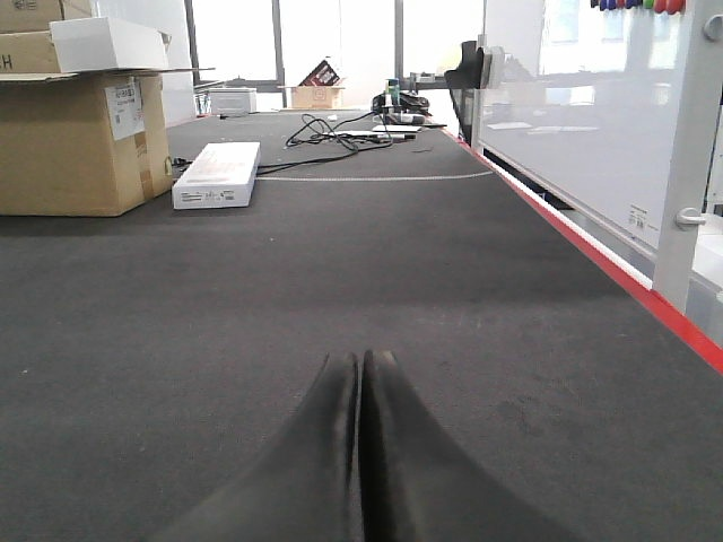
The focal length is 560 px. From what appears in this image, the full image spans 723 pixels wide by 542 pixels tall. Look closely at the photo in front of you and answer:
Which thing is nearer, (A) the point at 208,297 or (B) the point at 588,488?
(B) the point at 588,488

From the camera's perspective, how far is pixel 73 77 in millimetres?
876

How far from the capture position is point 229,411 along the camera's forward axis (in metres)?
0.440

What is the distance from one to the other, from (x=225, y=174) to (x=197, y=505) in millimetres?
882

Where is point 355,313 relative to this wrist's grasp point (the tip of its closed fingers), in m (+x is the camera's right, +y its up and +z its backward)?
(-0.007, -0.037, -0.492)

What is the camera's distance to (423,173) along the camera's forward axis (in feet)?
4.562

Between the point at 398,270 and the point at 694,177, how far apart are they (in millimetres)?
353

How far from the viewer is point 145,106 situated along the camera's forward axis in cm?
109.8

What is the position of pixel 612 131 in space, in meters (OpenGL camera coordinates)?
(0.360, 0.174, -0.808)

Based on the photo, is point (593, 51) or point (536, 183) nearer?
point (593, 51)

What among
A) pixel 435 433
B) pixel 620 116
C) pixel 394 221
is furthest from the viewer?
pixel 394 221

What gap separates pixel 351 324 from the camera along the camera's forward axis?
58.5 cm

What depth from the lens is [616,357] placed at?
50.9 centimetres

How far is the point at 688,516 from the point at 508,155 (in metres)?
1.169

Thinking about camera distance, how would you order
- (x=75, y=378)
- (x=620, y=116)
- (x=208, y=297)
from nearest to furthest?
1. (x=75, y=378)
2. (x=208, y=297)
3. (x=620, y=116)

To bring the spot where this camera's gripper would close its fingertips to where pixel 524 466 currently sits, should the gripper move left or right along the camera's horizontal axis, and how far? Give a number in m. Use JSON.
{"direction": "right", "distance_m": 0.109}

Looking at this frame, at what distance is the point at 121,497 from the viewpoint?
1.165 feet

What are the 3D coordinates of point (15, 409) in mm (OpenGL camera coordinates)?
(-276, -125, -449)

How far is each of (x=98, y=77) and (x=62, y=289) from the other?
0.419 meters

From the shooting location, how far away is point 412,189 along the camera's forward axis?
121.0 cm

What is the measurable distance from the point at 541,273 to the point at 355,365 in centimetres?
65.0

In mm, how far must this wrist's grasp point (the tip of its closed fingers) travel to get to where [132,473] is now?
320

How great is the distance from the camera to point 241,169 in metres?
1.186

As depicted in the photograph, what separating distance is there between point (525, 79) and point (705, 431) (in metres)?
1.013

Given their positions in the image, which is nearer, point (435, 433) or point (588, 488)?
point (435, 433)

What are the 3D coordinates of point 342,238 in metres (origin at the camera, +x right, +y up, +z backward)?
(-0.029, 0.022, -0.875)

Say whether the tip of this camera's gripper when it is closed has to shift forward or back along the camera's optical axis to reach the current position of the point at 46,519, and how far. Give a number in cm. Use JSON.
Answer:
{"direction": "forward", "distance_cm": 21.8}
